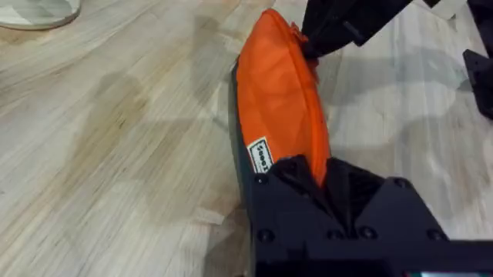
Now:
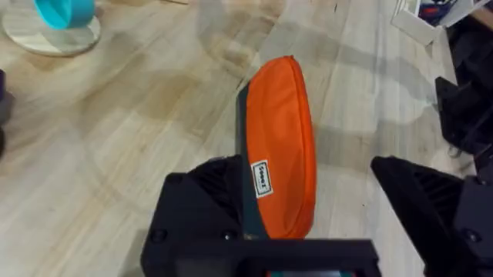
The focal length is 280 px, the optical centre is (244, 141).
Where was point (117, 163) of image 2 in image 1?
[90, 140]
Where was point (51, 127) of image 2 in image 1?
[14, 101]
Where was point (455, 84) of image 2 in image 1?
[485, 56]
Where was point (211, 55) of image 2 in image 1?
[205, 28]
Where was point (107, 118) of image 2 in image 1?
[81, 91]
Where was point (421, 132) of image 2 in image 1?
[454, 107]
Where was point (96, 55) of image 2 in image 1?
[74, 28]
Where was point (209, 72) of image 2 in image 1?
[202, 46]
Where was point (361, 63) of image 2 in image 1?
[377, 37]
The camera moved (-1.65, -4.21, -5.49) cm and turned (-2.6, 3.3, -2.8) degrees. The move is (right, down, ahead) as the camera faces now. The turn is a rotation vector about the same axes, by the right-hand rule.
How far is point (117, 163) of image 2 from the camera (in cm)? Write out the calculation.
Same point in image 1: (90, 140)
Lens distortion: small
Without the rotation = (90, 140) rotated by (2.6, -3.3, 2.8) degrees = (69, 119)
Shift in x = 69 − 117 = -48 px
Pixels from centre = 69 − 244 = -175 px
Depth = (focal length × move right − pixels from centre × move ahead) ÷ shift = (280 × (-1.65) − (-175) × (-5.49)) ÷ (-48) = (-462 − 960.75) ÷ (-48) = -1422.75 ÷ (-48) = 29.6 cm
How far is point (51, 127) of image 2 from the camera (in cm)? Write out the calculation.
Same point in image 1: (14, 101)
Lens distortion: small
Without the rotation = (14, 101) rotated by (2.6, -3.3, 2.8) degrees = (-14, 73)
Shift in x = -14 − 51 = -65 px
Pixels from centre = -14 − 244 = -258 px
Depth = (focal length × move right − pixels from centre × move ahead) ÷ shift = (280 × (-1.65) − (-258) × (-5.49)) ÷ (-65) = (-462 − 1416.42) ÷ (-65) = -1878.42 ÷ (-65) = 28.9 cm
